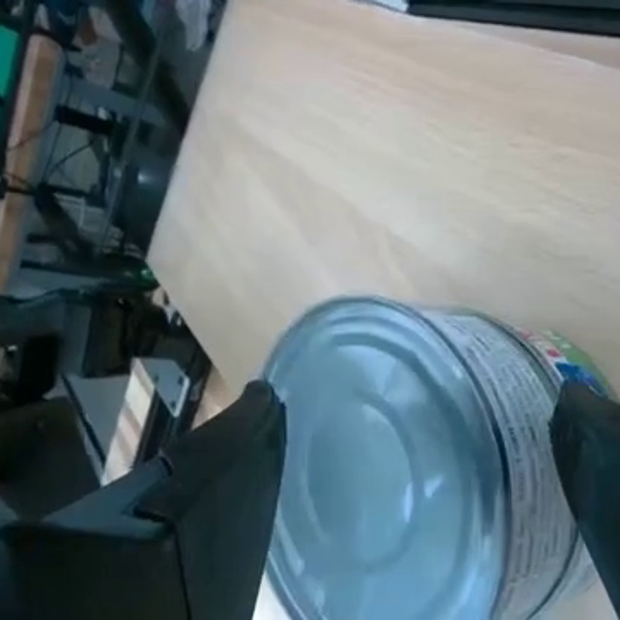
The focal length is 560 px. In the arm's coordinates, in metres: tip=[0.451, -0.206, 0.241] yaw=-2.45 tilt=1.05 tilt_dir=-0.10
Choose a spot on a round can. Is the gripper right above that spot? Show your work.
Round can: pixel (426, 533)
Spot straight below the gripper: (430, 415)
Gap right in the picture ≈ -0.007 m
Gap up in the picture ≈ -0.023 m
Picture right, in the arm's axes = (cos(yaw), sin(yaw)) = (cos(-2.45), sin(-2.45)) = (-0.770, -0.638)
Picture up, in the arm's axes = (-sin(yaw), cos(yaw)) = (0.638, -0.770)
Move = gap right · picture right + gap up · picture up = -0.007 · (-0.770, -0.638) + (-0.023) · (0.638, -0.770) = (-0.009, 0.022) m
Goal = tip + move = (0.451, -0.206) + (-0.009, 0.022) = (0.442, -0.184) m
Length of the move = √((-0.009)² + 0.022²) = 0.024 m
Lined up (within 0.02 m)? 0.024 ≥ 0.02, so no
